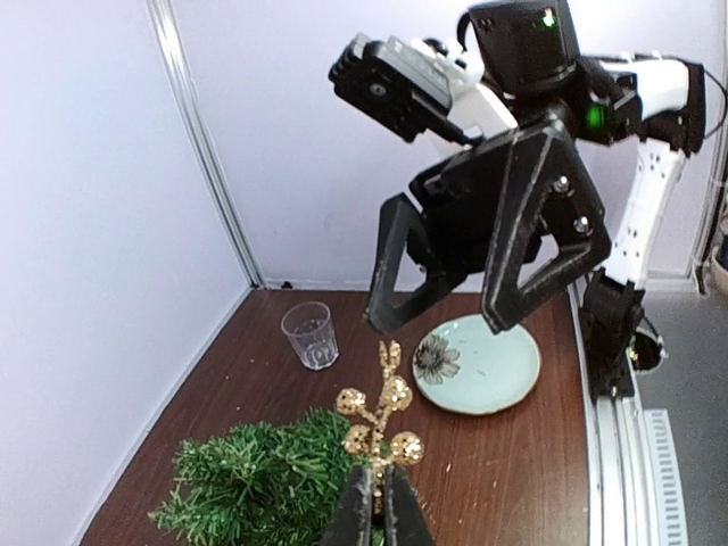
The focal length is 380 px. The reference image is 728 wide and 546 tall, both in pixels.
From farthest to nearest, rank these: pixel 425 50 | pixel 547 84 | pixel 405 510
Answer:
1. pixel 547 84
2. pixel 425 50
3. pixel 405 510

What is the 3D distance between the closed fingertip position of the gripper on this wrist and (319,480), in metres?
0.148

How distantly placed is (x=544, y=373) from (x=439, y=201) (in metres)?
0.434

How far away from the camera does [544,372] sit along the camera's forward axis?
0.537 metres

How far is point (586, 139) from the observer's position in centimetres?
24.1

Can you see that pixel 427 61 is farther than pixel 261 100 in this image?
No

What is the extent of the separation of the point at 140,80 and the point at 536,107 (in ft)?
2.382

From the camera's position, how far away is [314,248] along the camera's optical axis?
843mm

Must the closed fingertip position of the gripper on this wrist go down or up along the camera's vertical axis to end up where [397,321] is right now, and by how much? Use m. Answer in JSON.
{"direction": "up", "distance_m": 0.035}

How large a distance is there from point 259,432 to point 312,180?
58.8cm

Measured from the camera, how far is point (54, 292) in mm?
452

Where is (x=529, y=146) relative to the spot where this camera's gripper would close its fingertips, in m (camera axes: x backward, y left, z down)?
(-0.048, -0.063, -0.110)

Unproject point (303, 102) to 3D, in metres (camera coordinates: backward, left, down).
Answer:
(-0.644, 0.130, -0.335)

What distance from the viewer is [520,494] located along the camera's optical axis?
0.396m

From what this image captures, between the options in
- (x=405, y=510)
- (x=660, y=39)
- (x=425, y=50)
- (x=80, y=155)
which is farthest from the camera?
(x=80, y=155)

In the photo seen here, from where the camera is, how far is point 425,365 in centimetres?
58.5

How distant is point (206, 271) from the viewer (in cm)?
79.4

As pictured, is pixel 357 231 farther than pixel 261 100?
Yes

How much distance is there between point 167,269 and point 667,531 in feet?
2.978

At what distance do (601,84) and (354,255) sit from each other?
0.649 meters

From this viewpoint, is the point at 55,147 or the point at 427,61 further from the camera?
the point at 55,147

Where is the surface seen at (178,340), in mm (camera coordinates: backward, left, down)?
(-709, 400, 115)

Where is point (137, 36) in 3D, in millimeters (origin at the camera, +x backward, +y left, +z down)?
(-545, 466, -487)

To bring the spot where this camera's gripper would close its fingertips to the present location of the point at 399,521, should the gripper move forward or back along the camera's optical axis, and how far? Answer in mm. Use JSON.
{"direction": "back", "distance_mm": 27}

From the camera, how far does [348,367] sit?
0.632 m

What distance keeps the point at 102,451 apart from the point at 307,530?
53.6cm

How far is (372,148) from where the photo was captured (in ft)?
2.176
